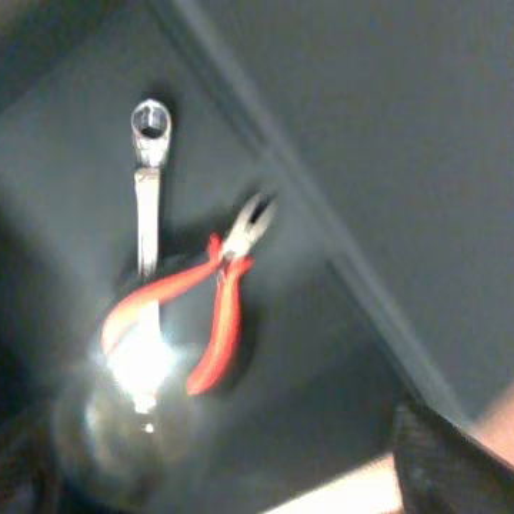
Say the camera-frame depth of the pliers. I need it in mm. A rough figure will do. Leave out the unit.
226
